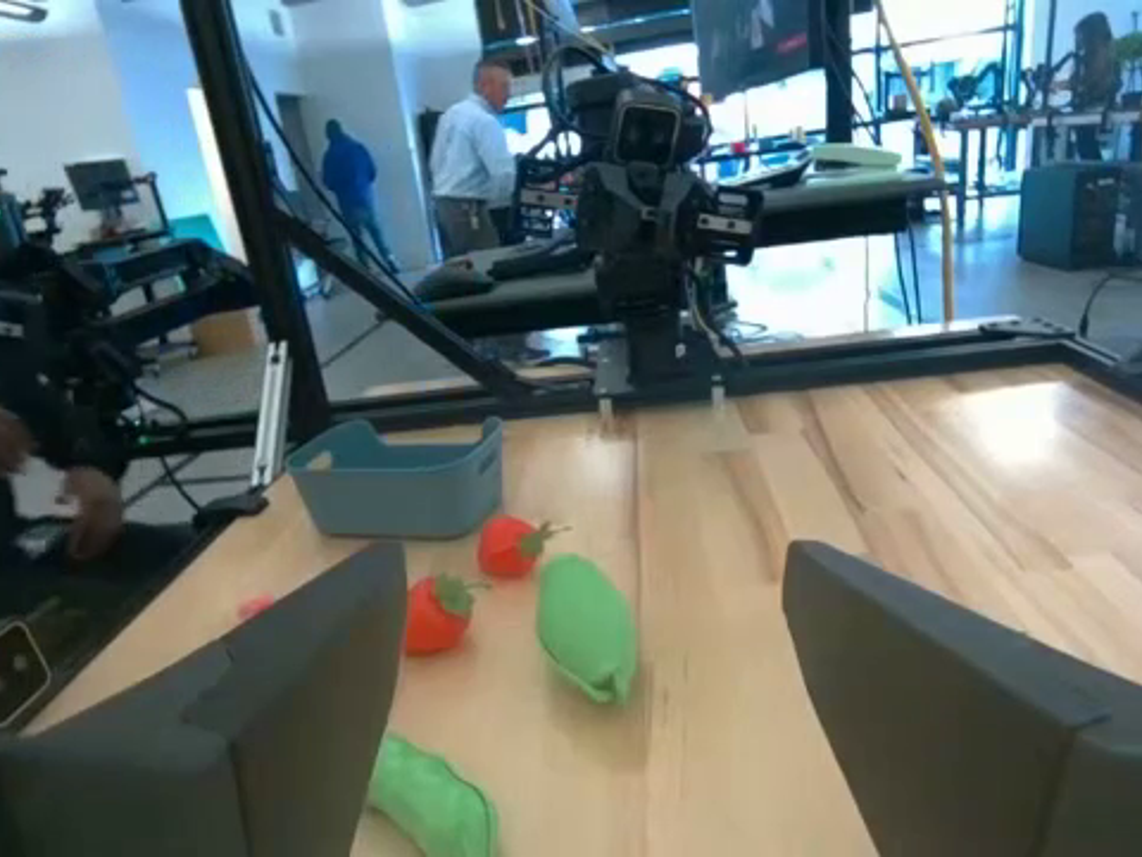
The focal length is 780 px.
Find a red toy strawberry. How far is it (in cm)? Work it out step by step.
Position in the image: (510, 546)
Edge pixels: (478, 541), (539, 554)
Span in pixels = sqrt((539 - 478)**2 + (554 - 541)**2) = 62 px
Real span ~ 4.0 cm
Depth = focal length * real span / span in pixels = 780 * 4.0 / 62 = 50.3 cm
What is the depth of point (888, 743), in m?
0.08
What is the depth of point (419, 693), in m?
0.39
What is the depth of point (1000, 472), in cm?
51.7
